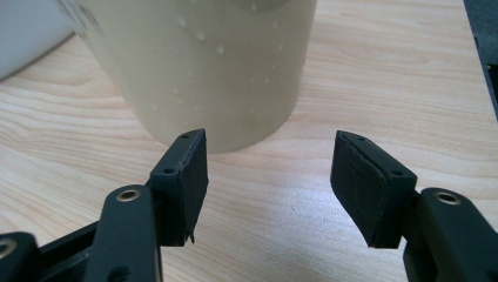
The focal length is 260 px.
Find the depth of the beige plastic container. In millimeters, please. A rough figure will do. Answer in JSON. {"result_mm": 120}
